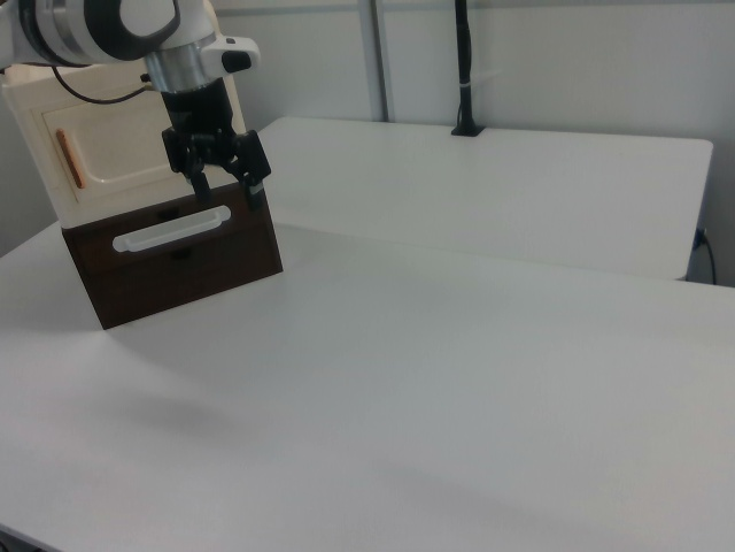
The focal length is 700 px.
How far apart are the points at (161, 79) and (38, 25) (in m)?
0.137
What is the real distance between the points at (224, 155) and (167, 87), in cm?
10.6
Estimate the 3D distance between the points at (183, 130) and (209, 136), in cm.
3.4
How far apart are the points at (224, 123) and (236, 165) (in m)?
0.052
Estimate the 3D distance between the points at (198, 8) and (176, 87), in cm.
9.0
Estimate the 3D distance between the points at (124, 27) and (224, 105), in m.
0.174
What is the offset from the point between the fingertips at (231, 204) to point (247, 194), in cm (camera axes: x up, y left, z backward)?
0.7, -2.9, 4.5
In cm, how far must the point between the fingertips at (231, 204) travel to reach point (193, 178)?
6.0
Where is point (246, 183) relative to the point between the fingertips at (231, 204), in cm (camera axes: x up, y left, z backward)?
2.0, -3.0, 5.8
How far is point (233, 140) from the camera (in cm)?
84.8
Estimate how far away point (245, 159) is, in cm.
84.4
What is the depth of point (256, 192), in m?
0.881
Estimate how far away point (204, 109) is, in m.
0.820
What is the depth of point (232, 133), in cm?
85.6
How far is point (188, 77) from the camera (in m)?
0.791
